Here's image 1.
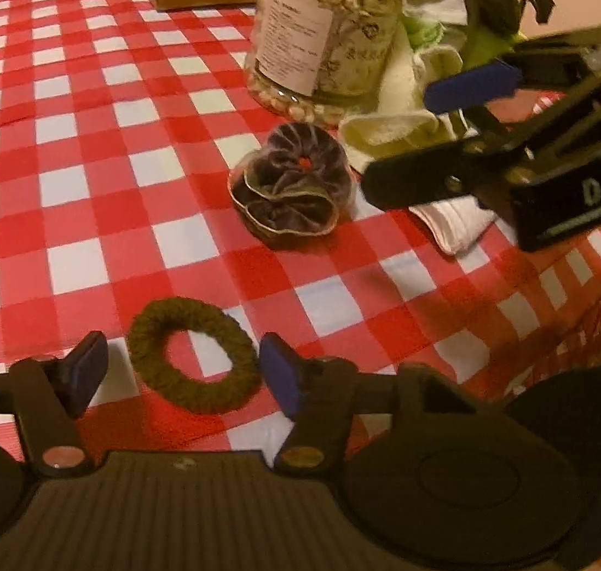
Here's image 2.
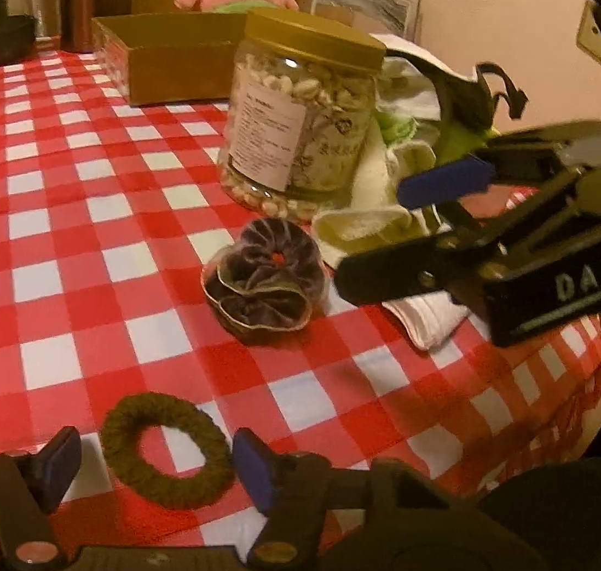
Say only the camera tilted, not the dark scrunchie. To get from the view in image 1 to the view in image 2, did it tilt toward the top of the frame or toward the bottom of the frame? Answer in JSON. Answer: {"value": "toward the top of the frame"}
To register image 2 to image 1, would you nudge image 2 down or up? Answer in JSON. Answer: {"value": "up"}
